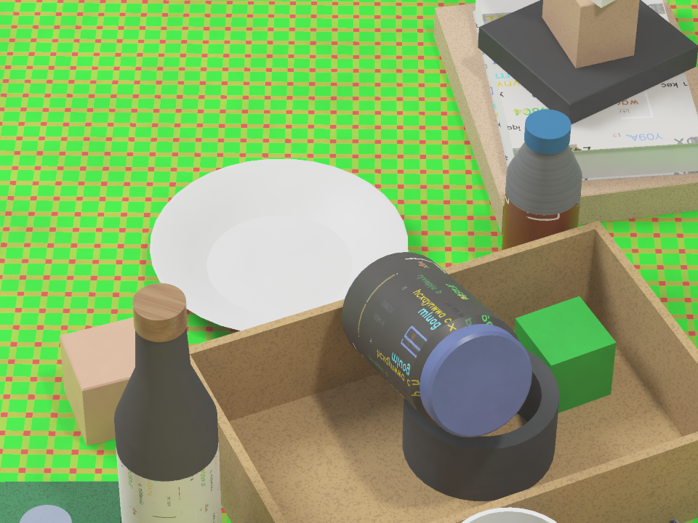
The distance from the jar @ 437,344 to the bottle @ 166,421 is 0.6ft.
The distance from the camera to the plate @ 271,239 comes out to 6.2ft.
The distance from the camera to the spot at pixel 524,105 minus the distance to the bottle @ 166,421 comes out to 1.2ft.
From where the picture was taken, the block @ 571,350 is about 5.7ft away.
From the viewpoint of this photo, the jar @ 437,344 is 5.3ft away.
